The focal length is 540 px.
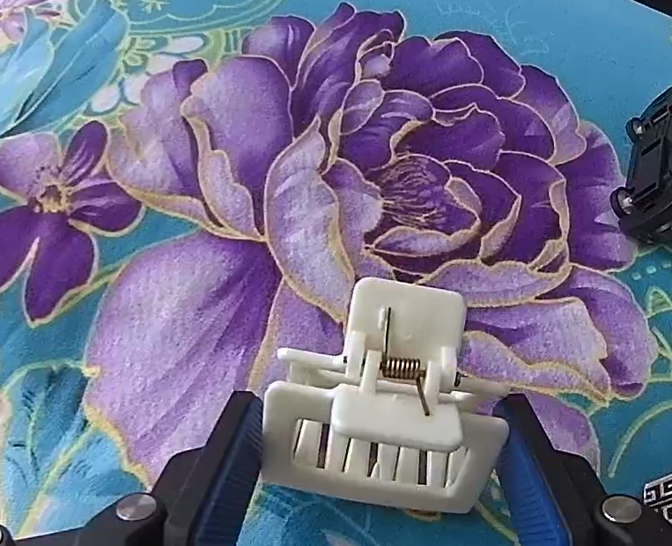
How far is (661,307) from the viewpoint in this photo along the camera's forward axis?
15.6cm

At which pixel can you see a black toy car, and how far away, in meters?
[668,174], 0.154 meters

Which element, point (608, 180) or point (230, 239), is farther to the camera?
point (608, 180)

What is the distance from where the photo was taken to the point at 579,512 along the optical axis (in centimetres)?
7.5

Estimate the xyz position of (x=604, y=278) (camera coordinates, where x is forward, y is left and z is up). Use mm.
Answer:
(162, -88, -2)

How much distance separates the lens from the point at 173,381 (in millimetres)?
140

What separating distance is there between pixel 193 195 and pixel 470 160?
0.316 feet

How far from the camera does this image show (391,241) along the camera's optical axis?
0.542ft

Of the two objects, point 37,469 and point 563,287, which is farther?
point 563,287

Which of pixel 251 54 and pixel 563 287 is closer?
pixel 563 287

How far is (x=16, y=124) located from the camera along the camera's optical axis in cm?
18.1

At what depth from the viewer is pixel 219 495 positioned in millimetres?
86

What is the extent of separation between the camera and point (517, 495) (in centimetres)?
9.6

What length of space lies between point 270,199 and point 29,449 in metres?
0.106

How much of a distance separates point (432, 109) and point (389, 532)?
14.9 centimetres

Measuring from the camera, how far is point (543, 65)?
216 millimetres

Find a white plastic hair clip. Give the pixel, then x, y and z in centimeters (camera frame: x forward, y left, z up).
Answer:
(386, 412), at (9.5, -0.9, -2.5)

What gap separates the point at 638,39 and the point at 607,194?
0.121 meters

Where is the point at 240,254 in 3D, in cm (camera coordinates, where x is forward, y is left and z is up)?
(16.1, 2.9, 0.6)
